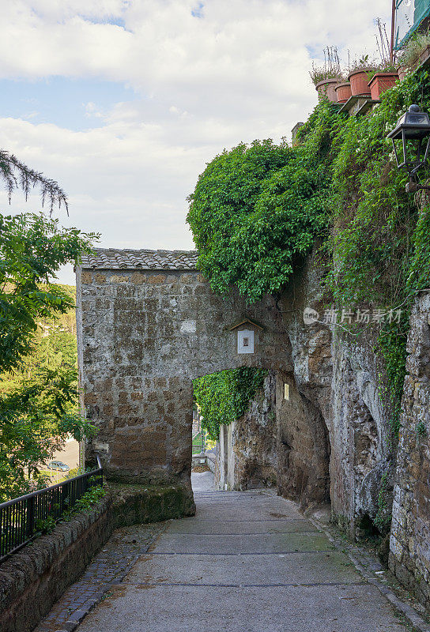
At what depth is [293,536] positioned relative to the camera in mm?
7559

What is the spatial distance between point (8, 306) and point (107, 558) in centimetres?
366

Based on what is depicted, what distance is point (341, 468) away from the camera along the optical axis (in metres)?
7.53

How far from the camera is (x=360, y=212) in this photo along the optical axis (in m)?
6.16

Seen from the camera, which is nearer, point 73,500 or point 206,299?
point 73,500

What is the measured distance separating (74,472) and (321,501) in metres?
9.46

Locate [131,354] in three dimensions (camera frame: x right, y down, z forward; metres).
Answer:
(-1.53, 0.70, 8.92)

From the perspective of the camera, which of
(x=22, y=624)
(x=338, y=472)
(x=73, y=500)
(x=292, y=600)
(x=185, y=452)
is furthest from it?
(x=185, y=452)

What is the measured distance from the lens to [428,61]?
498 cm

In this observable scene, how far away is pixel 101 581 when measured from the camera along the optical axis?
17.4 ft

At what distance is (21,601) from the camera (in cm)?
373

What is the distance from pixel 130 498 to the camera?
8.16m

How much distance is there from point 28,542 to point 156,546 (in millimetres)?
3174

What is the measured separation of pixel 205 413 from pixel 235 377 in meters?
3.75

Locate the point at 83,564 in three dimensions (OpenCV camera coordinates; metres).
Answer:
(-1.49, 2.82, 5.52)

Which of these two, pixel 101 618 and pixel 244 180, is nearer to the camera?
pixel 101 618

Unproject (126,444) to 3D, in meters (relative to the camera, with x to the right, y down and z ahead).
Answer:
(-1.62, 2.34, 8.86)

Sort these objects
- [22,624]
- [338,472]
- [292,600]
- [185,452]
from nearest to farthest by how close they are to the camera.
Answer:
[22,624] → [292,600] → [338,472] → [185,452]

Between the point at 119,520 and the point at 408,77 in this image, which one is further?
the point at 119,520

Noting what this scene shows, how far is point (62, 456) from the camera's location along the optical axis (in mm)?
32812

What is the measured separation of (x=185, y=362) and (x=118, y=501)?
2643 mm

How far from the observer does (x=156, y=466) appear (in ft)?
29.6

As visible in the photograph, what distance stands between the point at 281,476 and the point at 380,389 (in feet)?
22.5
